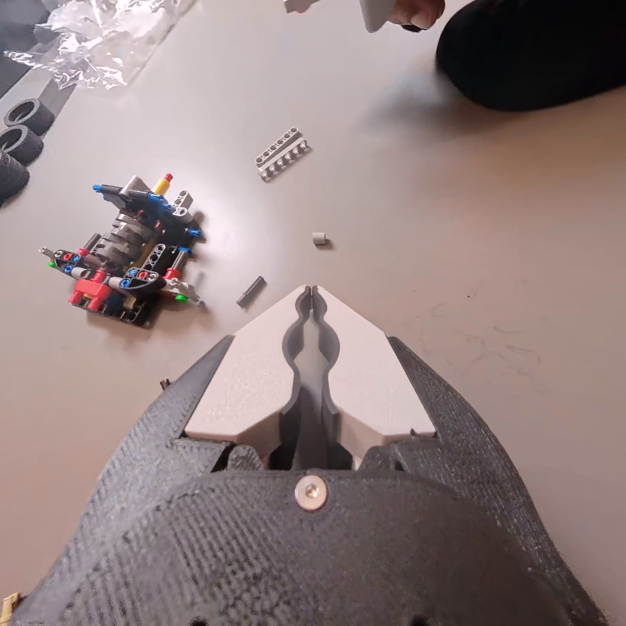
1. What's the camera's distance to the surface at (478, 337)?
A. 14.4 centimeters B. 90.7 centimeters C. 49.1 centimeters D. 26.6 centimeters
A
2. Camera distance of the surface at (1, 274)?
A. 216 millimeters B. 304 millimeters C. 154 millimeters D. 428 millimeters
A
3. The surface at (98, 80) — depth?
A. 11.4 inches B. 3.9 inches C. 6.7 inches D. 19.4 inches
A
